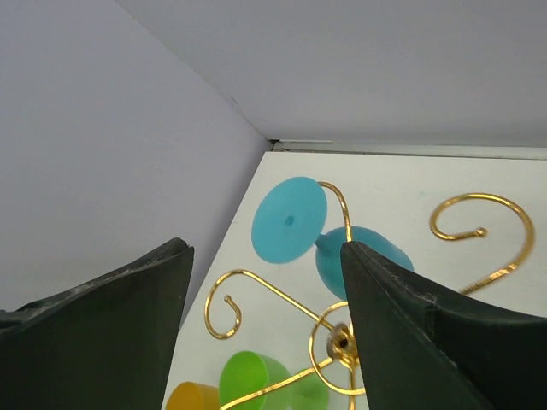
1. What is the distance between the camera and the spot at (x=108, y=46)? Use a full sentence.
As far as I can tell, the spot at (x=108, y=46) is 0.622 m from the camera.
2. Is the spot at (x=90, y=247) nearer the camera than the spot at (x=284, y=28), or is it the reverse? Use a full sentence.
In this photo, of the spot at (x=90, y=247) and the spot at (x=284, y=28), the one closer to the camera is the spot at (x=284, y=28).
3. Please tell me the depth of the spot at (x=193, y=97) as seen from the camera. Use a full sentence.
The distance from the camera to the spot at (x=193, y=97) is 0.763 m.
